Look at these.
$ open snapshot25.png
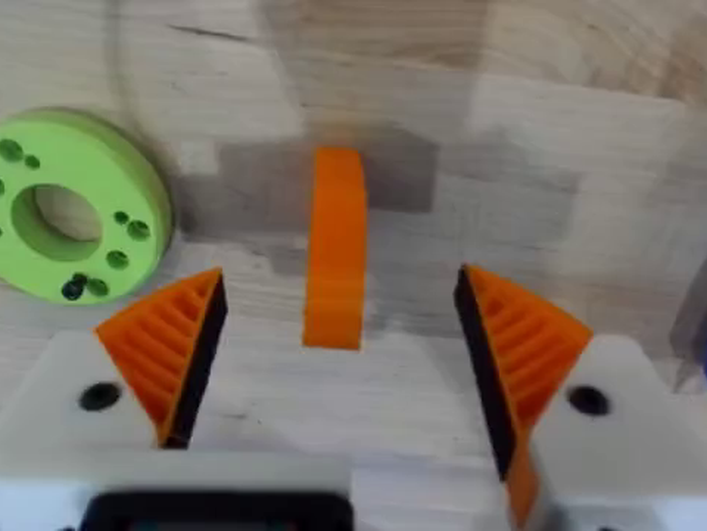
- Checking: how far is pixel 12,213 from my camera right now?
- Looking through the camera, pixel 12,213 is about 22.5 centimeters away.
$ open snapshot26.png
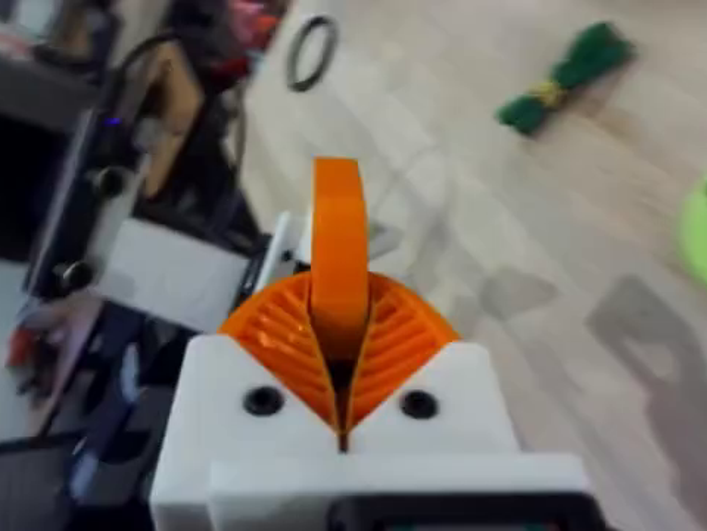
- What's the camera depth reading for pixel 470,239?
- The scene depth at pixel 470,239 is 47.2 centimeters.
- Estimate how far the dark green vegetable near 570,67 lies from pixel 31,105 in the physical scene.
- The straight-line distance between pixel 31,105 and the dark green vegetable near 570,67 is 320.5 centimeters.
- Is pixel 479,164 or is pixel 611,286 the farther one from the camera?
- Depth comparison of pixel 479,164 and pixel 611,286: the farther is pixel 479,164.
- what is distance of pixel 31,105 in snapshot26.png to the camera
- In camera coordinates, pixel 31,105 in snapshot26.png has a depth of 286.0 centimeters.
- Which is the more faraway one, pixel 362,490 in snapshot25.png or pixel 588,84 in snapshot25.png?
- Of pixel 362,490 in snapshot25.png and pixel 588,84 in snapshot25.png, the more distant from the viewpoint is pixel 362,490 in snapshot25.png.
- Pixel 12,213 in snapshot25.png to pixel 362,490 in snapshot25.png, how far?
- In the real scene, pixel 12,213 in snapshot25.png and pixel 362,490 in snapshot25.png are separated by 26.6 centimeters, point to point.
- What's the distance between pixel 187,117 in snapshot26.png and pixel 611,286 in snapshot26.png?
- Taking depth into account, pixel 187,117 in snapshot26.png and pixel 611,286 in snapshot26.png are 115.9 centimeters apart.
